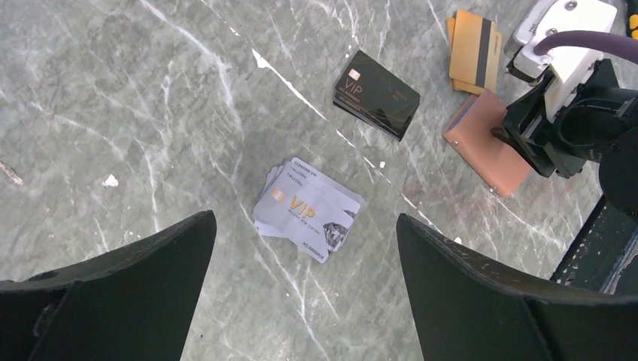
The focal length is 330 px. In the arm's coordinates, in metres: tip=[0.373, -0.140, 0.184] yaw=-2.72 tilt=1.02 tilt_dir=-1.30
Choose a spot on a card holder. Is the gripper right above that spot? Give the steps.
Card holder: at (488, 154)
Going straight down, the gripper lands at: (272, 220)
Offset right in the image ≈ 0.238 m
Offset up in the image ≈ 0.074 m
Image right, in the arm's axes = (cos(yaw), sin(yaw)) = (cos(-2.72), sin(-2.72)) = (-0.912, -0.409)
Image up, in the arm's axes = (-sin(yaw), cos(yaw)) = (0.409, -0.912)
Move = offset right · image right + offset up · image up = 0.238 · (-0.912, -0.409) + 0.074 · (0.409, -0.912) = (-0.187, -0.165) m
Goal = tip + move = (0.373, -0.140) + (-0.187, -0.165) = (0.186, -0.305) m
Length of the move = √((-0.187)² + (-0.165)²) = 0.249 m
Lined up (within 0.02 m)? 0.249 ≥ 0.02, so no
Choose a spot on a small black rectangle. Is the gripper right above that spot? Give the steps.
Small black rectangle: at (375, 97)
Going straight down, the gripper lands at: (272, 220)
Offset right in the image ≈ 0.105 m
Offset up in the image ≈ 0.129 m
Image right, in the arm's axes = (cos(yaw), sin(yaw)) = (cos(-2.72), sin(-2.72)) = (-0.912, -0.409)
Image up, in the arm's axes = (-sin(yaw), cos(yaw)) = (0.409, -0.912)
Move = offset right · image right + offset up · image up = 0.105 · (-0.912, -0.409) + 0.129 · (0.409, -0.912) = (-0.043, -0.161) m
Goal = tip + move = (0.373, -0.140) + (-0.043, -0.161) = (0.330, -0.301) m
Length of the move = √((-0.043)² + (-0.161)²) = 0.167 m
Lined up (within 0.02 m)? 0.167 ≥ 0.02, so no
